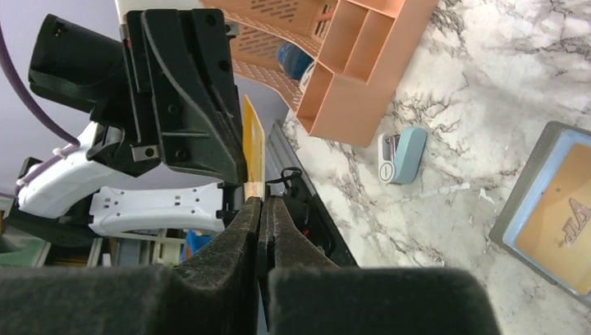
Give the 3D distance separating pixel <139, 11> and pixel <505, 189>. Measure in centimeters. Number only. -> 30.6
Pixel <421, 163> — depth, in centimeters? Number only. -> 38.9
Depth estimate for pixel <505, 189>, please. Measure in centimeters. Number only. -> 30.0
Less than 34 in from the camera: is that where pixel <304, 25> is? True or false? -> True.
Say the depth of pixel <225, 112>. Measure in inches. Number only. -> 7.9
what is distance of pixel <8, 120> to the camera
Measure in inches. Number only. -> 25.0
